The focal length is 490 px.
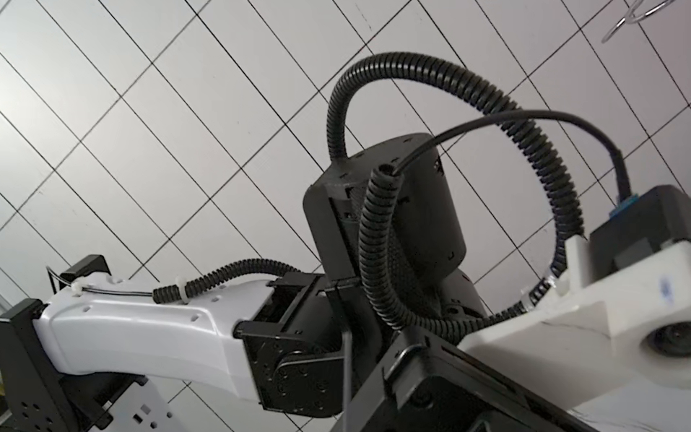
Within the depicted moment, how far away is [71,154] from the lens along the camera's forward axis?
65.5 cm

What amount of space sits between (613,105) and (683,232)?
0.597 m

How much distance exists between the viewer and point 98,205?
2.184ft

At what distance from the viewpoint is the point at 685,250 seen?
0.130m

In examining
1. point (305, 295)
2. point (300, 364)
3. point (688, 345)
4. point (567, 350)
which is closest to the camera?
point (688, 345)

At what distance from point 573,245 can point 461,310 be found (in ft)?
0.258

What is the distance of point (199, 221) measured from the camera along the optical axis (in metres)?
0.671

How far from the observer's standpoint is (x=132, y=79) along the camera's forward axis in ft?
2.103

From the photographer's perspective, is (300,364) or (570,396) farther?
(300,364)

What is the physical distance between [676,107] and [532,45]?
0.692ft

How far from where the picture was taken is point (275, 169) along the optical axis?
2.168ft

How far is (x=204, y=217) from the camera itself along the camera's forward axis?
0.670 m

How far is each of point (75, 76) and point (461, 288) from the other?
60.3 cm

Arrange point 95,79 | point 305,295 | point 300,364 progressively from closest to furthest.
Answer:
point 300,364, point 305,295, point 95,79

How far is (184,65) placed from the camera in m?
0.639

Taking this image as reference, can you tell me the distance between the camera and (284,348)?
0.883ft

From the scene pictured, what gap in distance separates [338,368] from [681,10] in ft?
2.143

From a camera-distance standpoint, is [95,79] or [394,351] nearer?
[394,351]

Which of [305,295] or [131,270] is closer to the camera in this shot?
[305,295]

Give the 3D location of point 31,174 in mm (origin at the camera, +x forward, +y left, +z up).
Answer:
(659, 424, 50)

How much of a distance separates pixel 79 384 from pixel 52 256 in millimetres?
385

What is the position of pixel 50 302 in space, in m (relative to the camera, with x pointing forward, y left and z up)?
(0.354, 0.218, -0.061)

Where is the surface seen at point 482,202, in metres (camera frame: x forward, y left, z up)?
(0.679, -0.190, 0.015)
